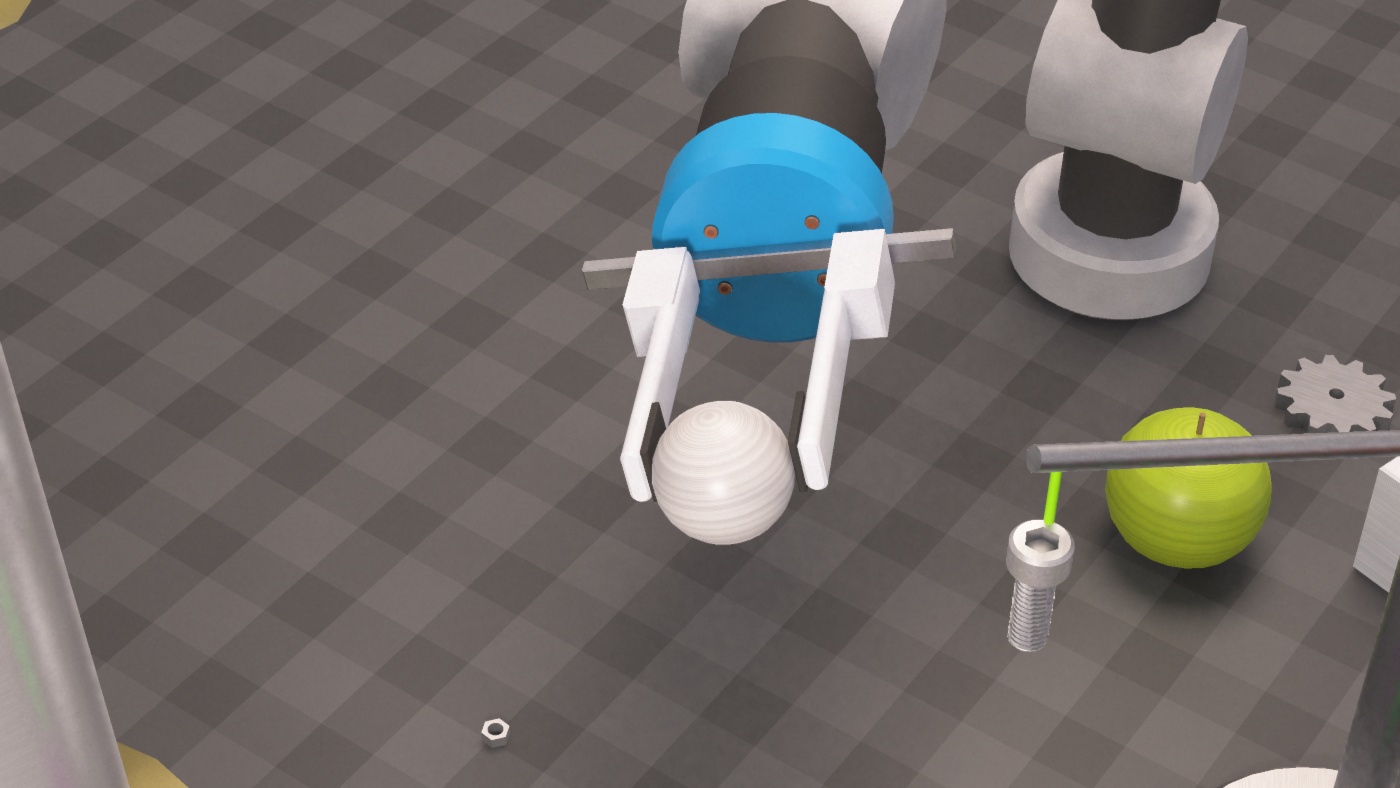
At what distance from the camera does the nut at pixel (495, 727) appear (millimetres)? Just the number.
1014
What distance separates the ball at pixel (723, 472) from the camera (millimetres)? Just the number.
761
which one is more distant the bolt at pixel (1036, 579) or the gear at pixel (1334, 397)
gear
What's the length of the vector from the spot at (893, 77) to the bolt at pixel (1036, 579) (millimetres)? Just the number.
276
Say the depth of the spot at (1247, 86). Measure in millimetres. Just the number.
1340
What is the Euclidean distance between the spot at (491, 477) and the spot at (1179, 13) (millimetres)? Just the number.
354
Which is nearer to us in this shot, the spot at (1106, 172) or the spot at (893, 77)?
spot at (893, 77)
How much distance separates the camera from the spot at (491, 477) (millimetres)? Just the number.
1120
